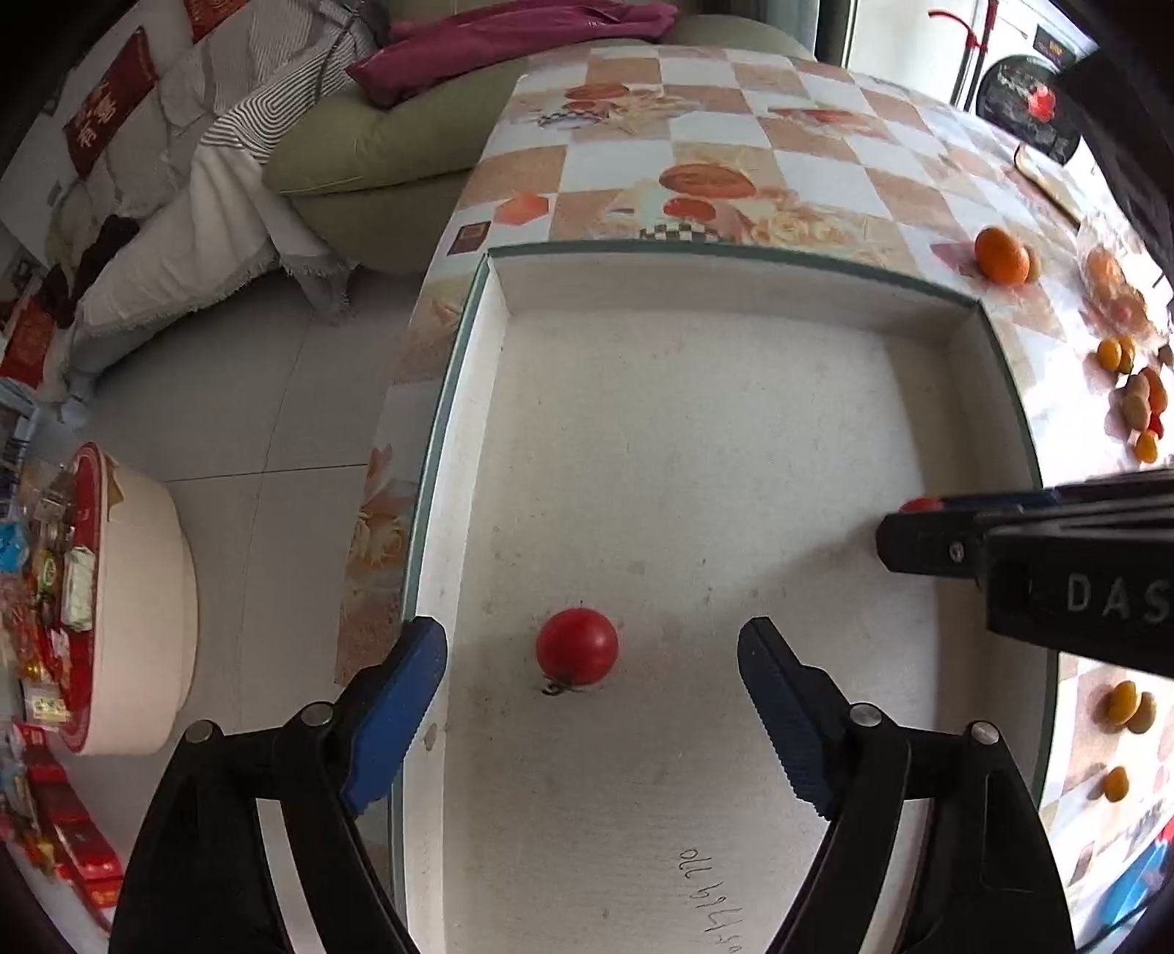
[request] In the camera image, is the red cherry tomato near x=577, y=647 up or down from the white tray near x=679, y=445?
[reply] down
[request] Estimate the width of the red cherry tomato near x=577, y=647: is it below 36 millimeters?
[reply] yes
